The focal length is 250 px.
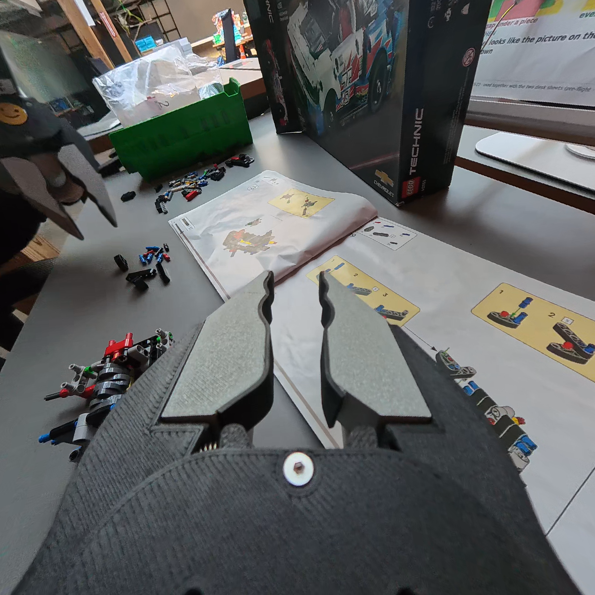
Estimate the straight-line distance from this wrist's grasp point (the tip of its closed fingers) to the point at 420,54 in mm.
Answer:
206

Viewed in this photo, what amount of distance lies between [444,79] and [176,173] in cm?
54.3

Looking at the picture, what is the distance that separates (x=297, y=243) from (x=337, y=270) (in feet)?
0.188

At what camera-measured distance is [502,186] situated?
0.269 m

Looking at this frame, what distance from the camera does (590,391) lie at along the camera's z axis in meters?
0.135

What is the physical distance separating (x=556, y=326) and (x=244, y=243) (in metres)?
0.282

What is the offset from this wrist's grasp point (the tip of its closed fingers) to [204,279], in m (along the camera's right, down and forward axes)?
(-0.107, -0.007, 0.136)

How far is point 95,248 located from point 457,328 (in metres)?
0.512

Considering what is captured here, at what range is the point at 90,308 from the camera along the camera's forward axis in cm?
30.4

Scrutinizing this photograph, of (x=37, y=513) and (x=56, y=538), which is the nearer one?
(x=56, y=538)

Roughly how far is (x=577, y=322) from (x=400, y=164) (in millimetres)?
193

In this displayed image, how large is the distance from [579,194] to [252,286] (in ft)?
1.066

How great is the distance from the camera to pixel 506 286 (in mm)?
188

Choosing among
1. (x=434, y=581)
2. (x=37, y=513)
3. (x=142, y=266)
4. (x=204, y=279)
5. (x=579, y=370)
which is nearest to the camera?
(x=434, y=581)

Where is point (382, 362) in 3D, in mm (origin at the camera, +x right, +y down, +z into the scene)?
(27, 20, 79)

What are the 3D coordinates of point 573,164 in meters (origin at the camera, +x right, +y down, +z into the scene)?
(0.288, -0.139, 0.261)

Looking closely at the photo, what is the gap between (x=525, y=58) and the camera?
0.216 metres

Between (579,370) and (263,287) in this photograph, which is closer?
(263,287)

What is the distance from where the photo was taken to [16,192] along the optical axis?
0.866 feet

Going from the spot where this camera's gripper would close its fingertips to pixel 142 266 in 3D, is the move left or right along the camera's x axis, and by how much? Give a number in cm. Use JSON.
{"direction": "left", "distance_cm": 21.0}

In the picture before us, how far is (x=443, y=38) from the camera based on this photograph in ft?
0.631

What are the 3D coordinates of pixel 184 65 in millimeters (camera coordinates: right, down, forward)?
(-257, -529, 568)

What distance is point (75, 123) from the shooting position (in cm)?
454.0

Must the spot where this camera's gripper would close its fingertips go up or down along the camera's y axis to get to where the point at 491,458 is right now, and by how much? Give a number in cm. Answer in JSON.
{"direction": "down", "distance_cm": 5.0}

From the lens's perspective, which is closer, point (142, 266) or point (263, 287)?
point (263, 287)

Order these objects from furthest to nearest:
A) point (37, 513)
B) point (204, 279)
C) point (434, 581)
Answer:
1. point (204, 279)
2. point (37, 513)
3. point (434, 581)

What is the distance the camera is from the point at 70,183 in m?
0.328
